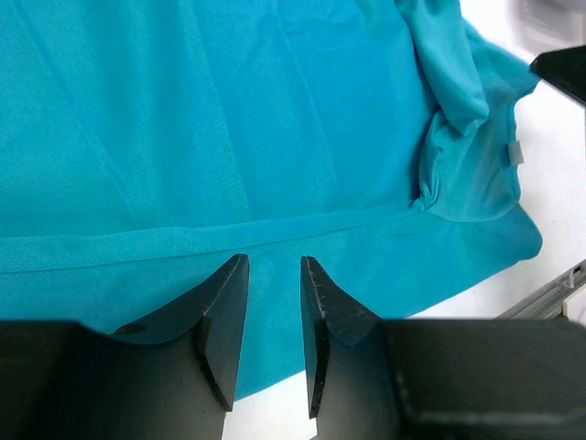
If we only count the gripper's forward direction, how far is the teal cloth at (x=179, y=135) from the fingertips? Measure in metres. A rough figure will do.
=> 0.07 metres
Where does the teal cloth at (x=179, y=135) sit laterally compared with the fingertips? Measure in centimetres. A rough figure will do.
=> Left: 5 centimetres
